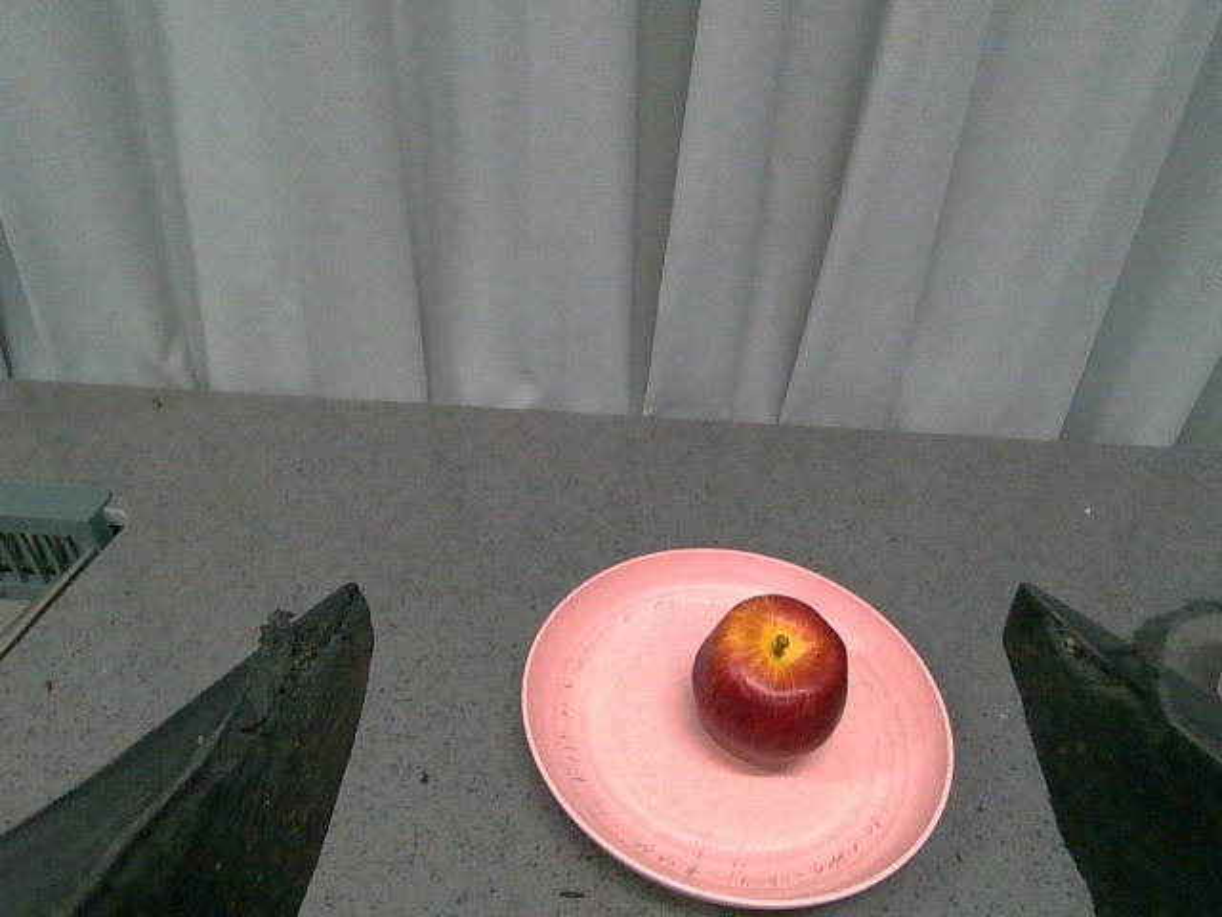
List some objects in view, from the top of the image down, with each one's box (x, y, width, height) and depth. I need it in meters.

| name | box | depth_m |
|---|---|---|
| white curtain | [0, 0, 1222, 447] | 0.607 |
| green plastic crate | [0, 481, 116, 176] | 0.551 |
| pink plate | [523, 548, 430, 361] | 0.410 |
| red apple | [691, 594, 157, 174] | 0.363 |

